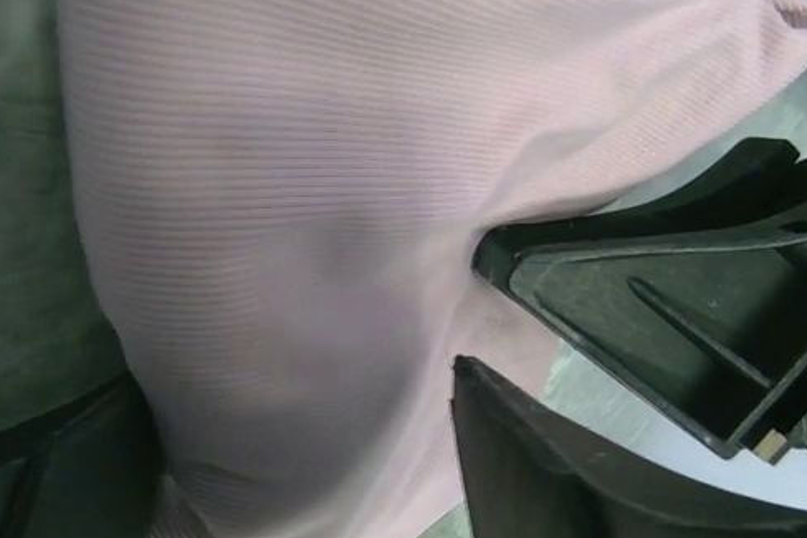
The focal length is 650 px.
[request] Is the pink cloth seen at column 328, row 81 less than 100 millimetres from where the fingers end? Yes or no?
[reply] Yes.
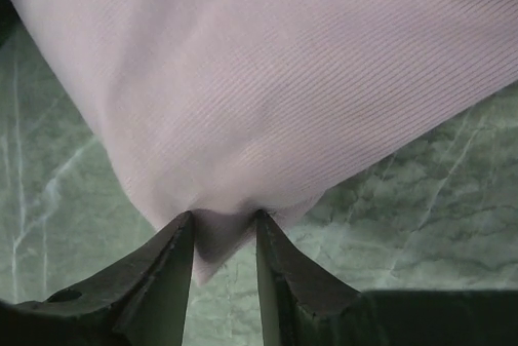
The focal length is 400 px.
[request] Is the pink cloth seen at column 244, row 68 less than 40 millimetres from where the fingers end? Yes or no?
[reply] No.
